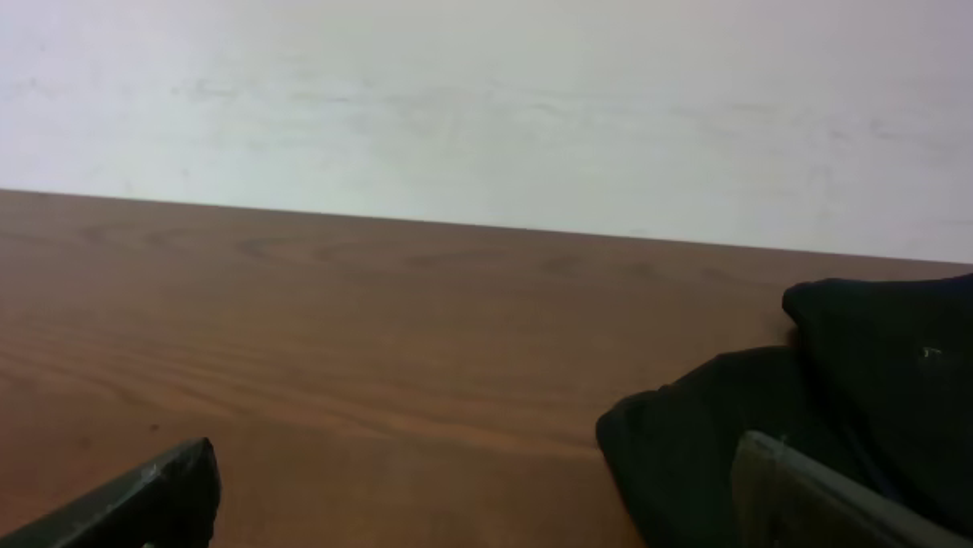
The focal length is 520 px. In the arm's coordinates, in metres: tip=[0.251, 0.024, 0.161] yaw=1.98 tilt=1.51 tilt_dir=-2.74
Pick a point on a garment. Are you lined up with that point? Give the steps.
Garment: at (854, 394)
Where the gripper would land, going straight down: below the image
Error right in the image ≈ 0.242 m
Error up in the image ≈ 0.191 m
Image right, in the arm's axes = (cos(yaw), sin(yaw)) = (cos(1.98), sin(1.98)) = (-0.398, 0.917)
Image up, in the arm's axes = (-sin(yaw), cos(yaw)) = (-0.917, -0.398)
Move = error right * image right + error up * image up = 0.242 * (-0.398, 0.917) + 0.191 * (-0.917, -0.398) = (-0.271, 0.146) m
Target = tip + move = (0.251, 0.024) + (-0.271, 0.146) = (-0.020, 0.170) m
Length of the move = sqrt((-0.271)^2 + 0.146^2) = 0.308 m
Lined up (within 0.02 m)? 0.308 >= 0.02, so no
